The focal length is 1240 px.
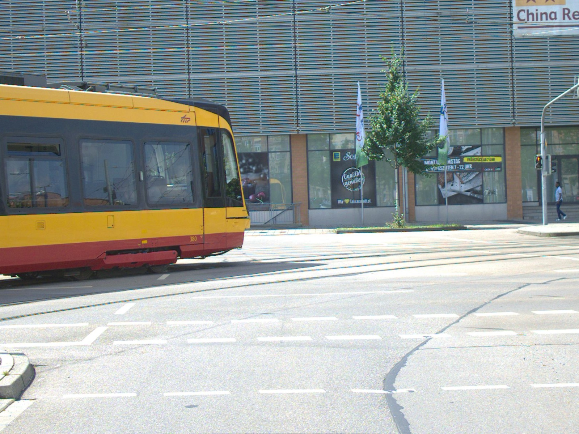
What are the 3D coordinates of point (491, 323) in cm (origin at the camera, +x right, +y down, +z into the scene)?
(221, 116, 1359)

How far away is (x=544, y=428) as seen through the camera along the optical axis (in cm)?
786

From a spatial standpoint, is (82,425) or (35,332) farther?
(35,332)

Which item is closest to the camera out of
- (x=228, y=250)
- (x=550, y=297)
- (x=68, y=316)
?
(x=68, y=316)

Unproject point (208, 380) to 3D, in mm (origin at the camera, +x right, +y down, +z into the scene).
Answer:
(-627, 1266, 9660)

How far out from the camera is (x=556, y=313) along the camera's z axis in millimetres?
14233

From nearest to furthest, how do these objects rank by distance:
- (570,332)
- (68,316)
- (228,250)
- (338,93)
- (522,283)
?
(570,332)
(68,316)
(522,283)
(228,250)
(338,93)

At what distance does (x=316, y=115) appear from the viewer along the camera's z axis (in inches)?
2431

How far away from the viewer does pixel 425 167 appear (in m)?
53.9

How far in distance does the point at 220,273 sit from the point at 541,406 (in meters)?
14.4

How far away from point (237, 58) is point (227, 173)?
3816 centimetres

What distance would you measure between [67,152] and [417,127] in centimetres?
3074

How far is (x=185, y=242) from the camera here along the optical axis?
76.4ft

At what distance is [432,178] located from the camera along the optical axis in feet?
204

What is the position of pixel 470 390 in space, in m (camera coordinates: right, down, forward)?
(1.37, 1.30, 9.35)

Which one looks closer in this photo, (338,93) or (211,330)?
(211,330)

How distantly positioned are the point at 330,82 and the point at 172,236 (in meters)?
39.7

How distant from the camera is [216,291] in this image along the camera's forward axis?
1824 cm

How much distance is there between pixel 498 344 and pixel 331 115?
50384 millimetres

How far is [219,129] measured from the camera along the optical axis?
79.9 feet

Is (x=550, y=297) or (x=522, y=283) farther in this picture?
(x=522, y=283)

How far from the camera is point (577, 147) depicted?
6403 centimetres

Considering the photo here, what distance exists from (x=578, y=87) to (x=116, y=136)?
43597mm
